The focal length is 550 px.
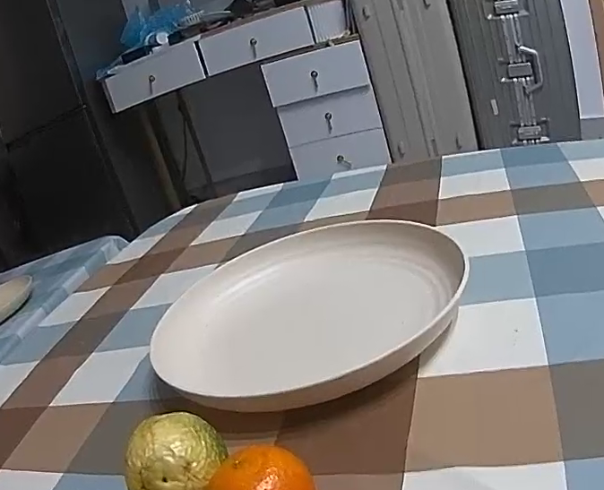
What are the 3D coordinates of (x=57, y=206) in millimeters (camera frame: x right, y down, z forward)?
(-1156, -222, 2442)

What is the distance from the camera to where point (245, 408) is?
0.871 feet

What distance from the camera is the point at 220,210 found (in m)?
0.69

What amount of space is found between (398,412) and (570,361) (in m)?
0.09

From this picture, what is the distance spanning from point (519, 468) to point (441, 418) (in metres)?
0.05

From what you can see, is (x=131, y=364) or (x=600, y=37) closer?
(x=131, y=364)

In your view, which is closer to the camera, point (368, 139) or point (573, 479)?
point (573, 479)

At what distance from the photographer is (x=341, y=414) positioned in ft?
0.85

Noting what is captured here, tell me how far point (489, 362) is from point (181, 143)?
7.915 ft

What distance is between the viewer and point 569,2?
2019 mm

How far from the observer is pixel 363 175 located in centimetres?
64.1

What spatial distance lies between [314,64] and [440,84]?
1.436ft

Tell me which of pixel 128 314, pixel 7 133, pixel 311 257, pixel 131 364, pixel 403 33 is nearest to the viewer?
pixel 131 364

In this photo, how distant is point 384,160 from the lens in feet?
6.48

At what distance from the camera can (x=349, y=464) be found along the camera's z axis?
8.99 inches

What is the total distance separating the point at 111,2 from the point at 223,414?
102.35 inches

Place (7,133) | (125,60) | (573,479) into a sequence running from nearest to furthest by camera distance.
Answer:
(573,479) → (125,60) → (7,133)

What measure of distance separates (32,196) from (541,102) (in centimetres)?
224.6

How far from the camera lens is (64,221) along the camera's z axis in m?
2.47

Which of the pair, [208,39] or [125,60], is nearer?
[208,39]

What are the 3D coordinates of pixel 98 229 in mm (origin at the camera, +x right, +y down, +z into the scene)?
(-932, -97, 2414)

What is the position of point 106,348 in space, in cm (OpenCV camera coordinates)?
(-15.9, 7.8, 42.0)

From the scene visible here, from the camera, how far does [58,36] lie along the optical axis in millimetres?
2036
